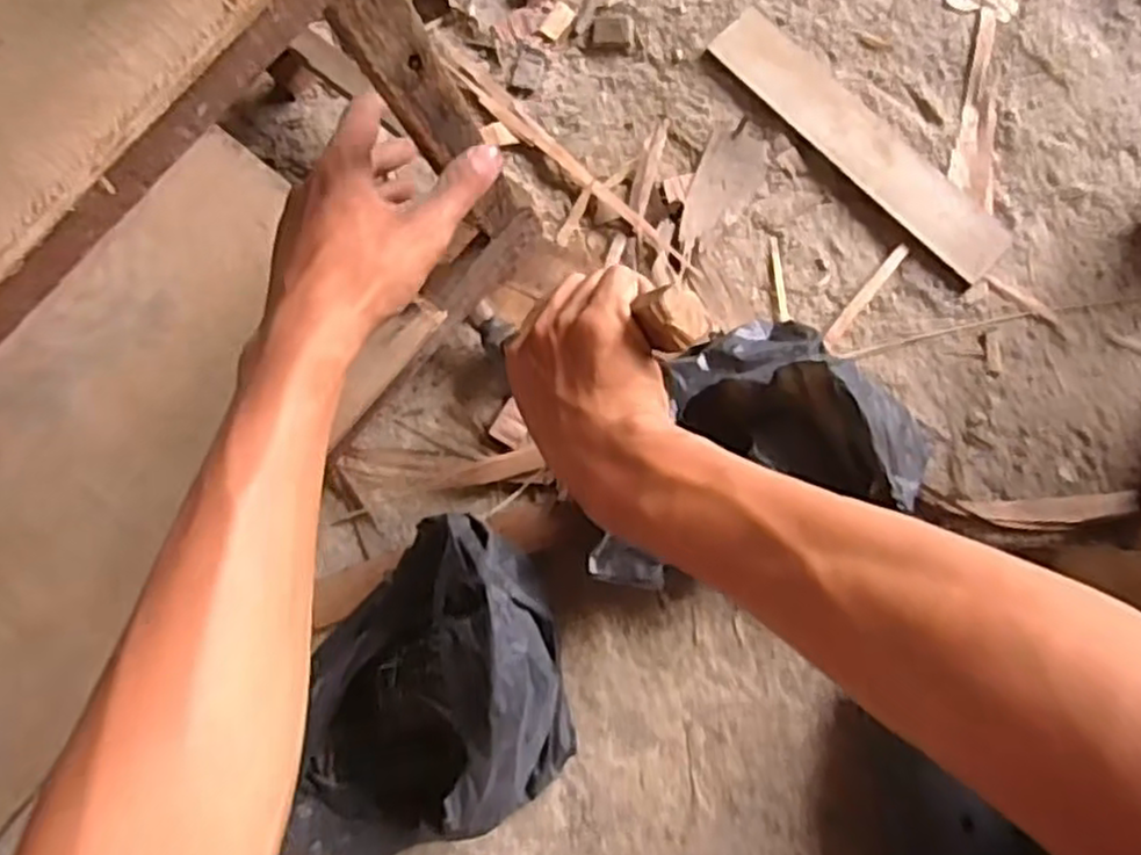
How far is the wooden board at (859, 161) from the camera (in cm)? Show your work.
Edge pixels: (730, 26), (997, 268)
Physical span ≈ 27.1 cm
Span in pixels = √((997 - 730)² + (268 - 26)²) = 360 px
Focal length ≈ 860 px
Distance from the camera = focal length · physical span / span in pixels = 860 · 27.1 / 360 = 64.7 cm
